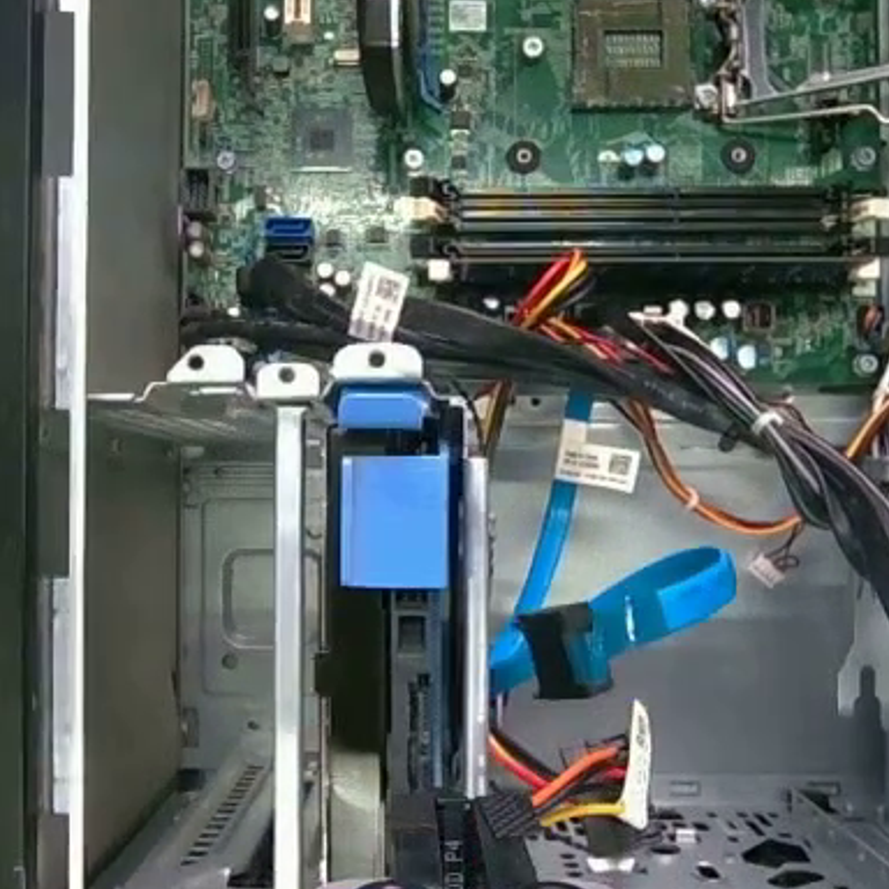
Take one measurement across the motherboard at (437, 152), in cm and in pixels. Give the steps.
Real span ≈ 24.5 cm
Edge pixels: (186, 152), (883, 152)
Span in the image = 883 − 186 = 697 px
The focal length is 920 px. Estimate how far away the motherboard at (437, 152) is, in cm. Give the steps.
Depth = focal length × real span / span in the image = 920 × 24.5 / 697 = 32.3 cm
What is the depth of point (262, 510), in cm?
33.9
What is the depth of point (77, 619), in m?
0.17
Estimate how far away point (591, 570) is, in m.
0.34
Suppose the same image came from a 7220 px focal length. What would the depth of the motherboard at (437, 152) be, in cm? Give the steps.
Depth = focal length × real span / span in the image = 7220 × 24.5 / 697 = 253.8 cm
